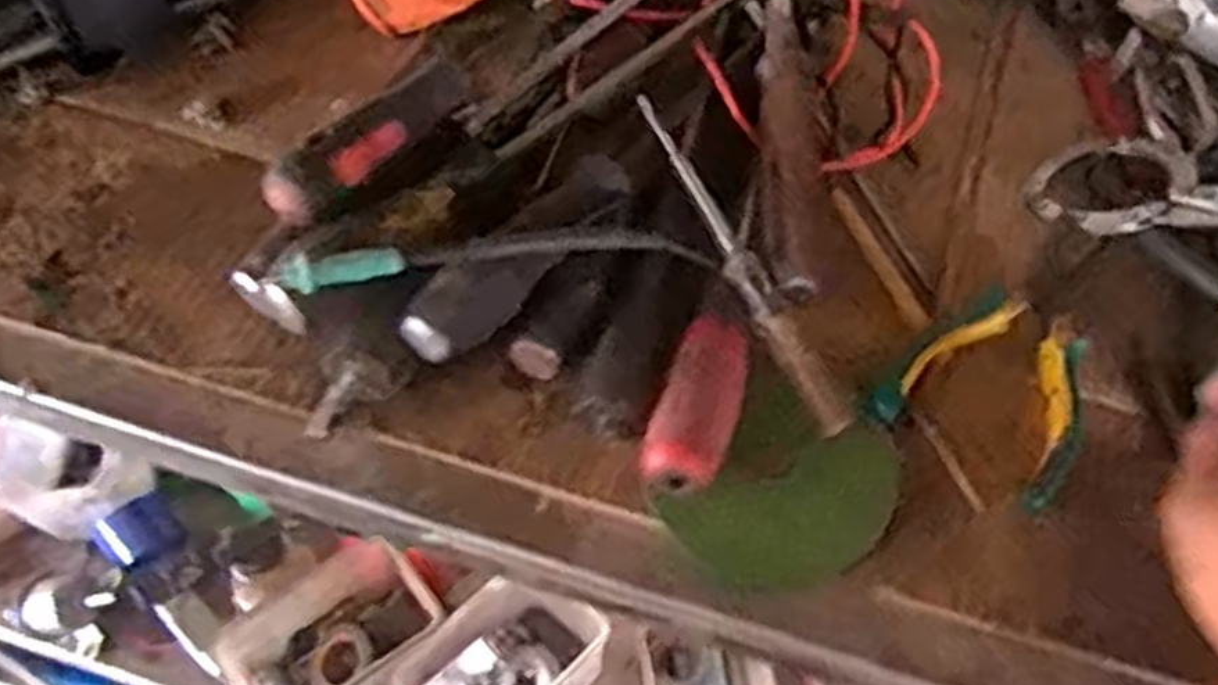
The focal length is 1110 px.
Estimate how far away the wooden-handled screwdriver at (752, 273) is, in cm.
47.2
